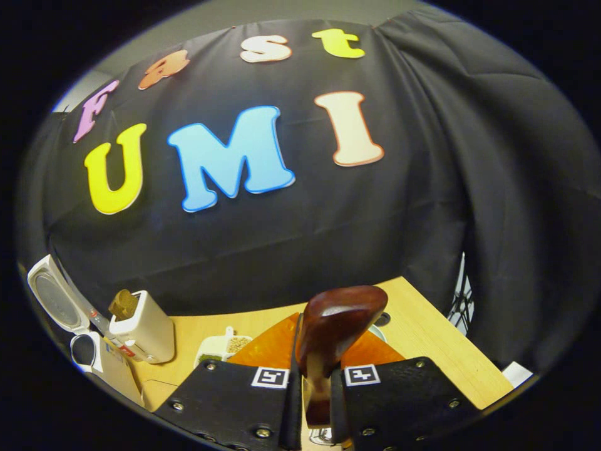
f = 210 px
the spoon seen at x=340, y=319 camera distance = 60 millimetres.
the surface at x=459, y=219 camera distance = 529 millimetres.
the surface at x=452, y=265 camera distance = 564 millimetres.
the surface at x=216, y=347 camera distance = 375 millimetres.
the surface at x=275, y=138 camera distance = 524 millimetres.
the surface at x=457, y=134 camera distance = 437 millimetres.
